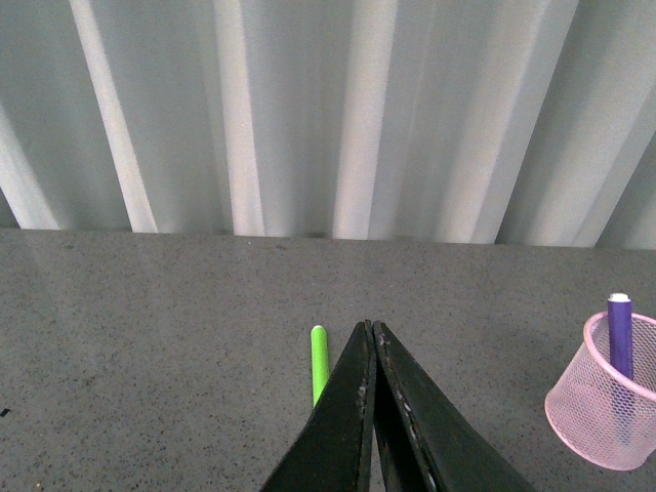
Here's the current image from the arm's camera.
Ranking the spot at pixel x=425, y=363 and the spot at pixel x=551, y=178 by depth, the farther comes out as the spot at pixel x=551, y=178.
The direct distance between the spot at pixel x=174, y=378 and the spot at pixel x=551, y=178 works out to 546 mm.
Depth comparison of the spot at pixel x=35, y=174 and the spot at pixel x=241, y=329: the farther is the spot at pixel x=35, y=174.
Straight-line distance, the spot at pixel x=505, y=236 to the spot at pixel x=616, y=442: 376 mm.
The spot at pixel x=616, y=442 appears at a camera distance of 319 mm.
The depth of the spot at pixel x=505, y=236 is 648 mm.
